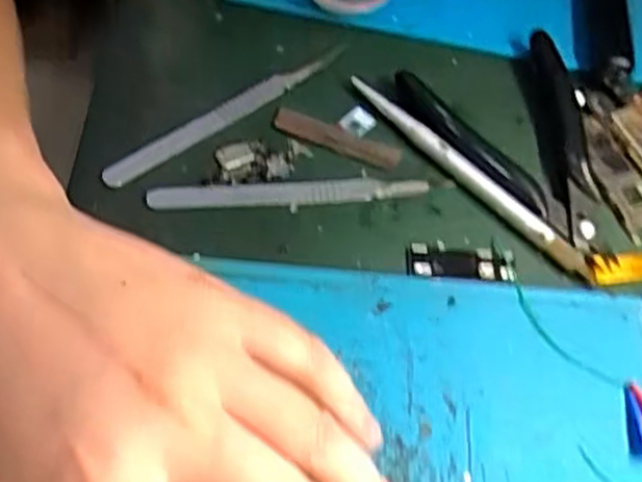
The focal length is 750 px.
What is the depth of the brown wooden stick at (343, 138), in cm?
32.6
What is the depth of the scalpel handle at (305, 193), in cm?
31.3
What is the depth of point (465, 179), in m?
0.316
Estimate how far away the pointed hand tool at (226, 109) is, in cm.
32.3
